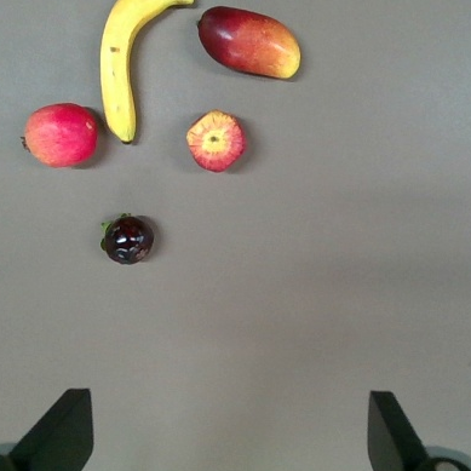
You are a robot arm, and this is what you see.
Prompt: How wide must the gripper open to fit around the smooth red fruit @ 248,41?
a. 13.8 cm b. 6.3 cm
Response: b.

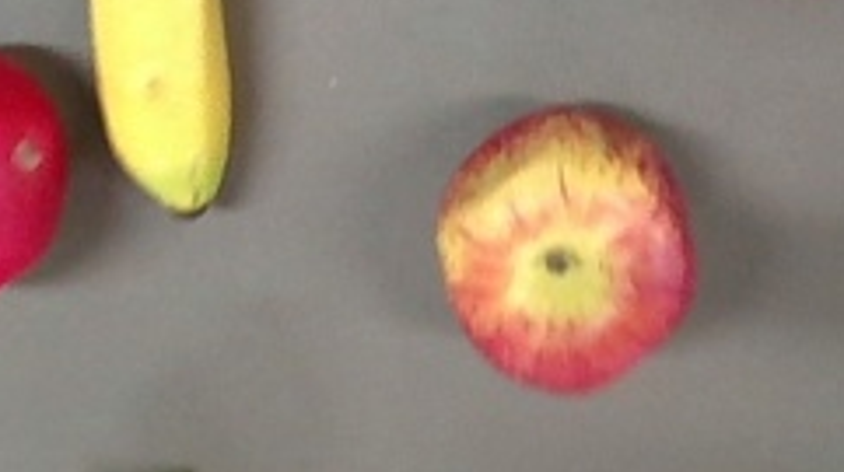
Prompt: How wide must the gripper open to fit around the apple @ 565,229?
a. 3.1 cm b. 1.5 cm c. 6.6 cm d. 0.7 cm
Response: c.

